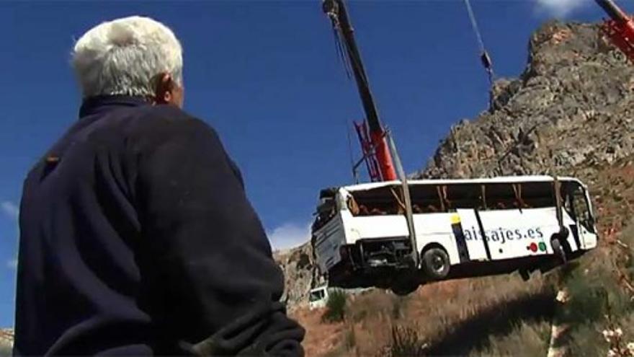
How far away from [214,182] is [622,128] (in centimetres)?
4424

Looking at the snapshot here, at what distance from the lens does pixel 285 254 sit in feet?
184

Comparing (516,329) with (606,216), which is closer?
(516,329)

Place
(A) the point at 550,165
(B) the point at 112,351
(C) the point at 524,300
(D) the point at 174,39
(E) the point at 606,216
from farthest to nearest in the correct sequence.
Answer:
(A) the point at 550,165
(E) the point at 606,216
(C) the point at 524,300
(D) the point at 174,39
(B) the point at 112,351

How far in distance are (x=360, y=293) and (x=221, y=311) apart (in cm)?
2642

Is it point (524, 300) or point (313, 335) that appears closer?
point (524, 300)

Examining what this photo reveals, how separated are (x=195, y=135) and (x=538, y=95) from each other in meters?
52.8

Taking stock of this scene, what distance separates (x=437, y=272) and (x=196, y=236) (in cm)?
1599

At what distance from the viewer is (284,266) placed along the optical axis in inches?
2057

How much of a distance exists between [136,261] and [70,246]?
0.60 feet

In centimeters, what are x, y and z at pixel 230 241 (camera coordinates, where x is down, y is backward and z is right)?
(14, -224, -20)

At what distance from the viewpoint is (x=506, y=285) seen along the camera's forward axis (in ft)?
69.4

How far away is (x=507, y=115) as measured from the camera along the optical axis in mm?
53781

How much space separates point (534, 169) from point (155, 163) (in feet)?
141

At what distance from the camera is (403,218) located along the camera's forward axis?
17938 millimetres

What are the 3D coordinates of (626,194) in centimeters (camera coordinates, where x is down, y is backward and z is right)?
(50, -3069, 972)

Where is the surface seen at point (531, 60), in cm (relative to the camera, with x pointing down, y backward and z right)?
(-729, -6062, 1330)

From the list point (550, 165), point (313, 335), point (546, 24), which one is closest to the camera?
point (313, 335)

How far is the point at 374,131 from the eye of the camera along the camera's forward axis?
963 inches

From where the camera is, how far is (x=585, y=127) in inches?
1866

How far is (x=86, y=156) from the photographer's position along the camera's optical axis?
93.5 inches

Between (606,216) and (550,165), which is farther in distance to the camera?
(550,165)

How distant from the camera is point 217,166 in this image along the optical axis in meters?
2.33
